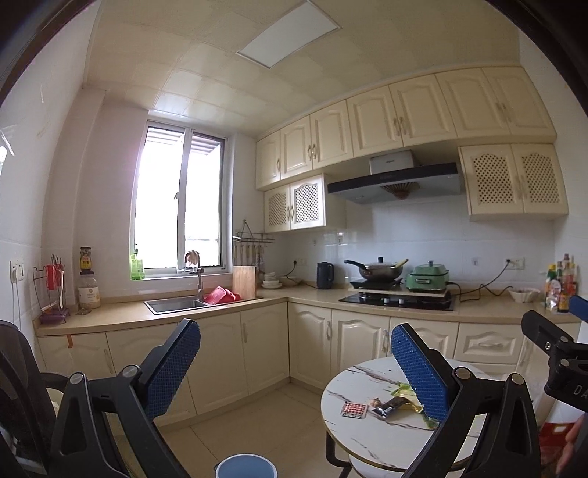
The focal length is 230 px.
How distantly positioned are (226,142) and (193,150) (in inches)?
16.29

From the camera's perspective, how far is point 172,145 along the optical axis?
6.199 feet

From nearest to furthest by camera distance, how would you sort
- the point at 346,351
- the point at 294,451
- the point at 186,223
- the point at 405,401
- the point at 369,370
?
1. the point at 405,401
2. the point at 369,370
3. the point at 294,451
4. the point at 346,351
5. the point at 186,223

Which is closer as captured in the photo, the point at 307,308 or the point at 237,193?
the point at 307,308

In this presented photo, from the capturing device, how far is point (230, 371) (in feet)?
4.655

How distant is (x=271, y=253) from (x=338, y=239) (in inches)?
29.57

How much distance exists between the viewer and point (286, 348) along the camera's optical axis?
71.57 inches

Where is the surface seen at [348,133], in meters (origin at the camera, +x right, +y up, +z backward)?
(0.403, 0.935, -1.594)

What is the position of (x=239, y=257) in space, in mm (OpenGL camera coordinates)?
(-556, -24, -2224)

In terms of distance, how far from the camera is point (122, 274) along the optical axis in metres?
1.420

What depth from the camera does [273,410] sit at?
1.409 m

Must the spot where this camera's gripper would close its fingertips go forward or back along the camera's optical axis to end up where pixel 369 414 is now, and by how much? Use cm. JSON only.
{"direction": "forward", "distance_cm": 29.5}

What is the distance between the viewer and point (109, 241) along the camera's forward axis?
1350 mm

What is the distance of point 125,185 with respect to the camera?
145.9 cm

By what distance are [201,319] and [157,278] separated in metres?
0.682

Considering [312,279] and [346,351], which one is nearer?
[346,351]

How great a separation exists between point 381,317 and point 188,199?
1.921m

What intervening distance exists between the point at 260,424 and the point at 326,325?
0.845m

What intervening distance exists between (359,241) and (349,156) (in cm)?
76.5

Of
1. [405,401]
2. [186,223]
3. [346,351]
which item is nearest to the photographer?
[405,401]

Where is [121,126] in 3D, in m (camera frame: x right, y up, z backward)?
(-1.534, 1.127, -1.374)

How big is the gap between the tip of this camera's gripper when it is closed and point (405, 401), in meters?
0.531

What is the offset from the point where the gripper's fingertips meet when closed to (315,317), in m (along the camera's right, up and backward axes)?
(0.141, -0.412, -1.501)

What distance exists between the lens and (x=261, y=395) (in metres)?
1.604

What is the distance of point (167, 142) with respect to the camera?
6.058ft

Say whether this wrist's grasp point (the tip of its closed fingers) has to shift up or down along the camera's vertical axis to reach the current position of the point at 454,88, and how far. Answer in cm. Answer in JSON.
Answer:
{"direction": "up", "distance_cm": 113.8}
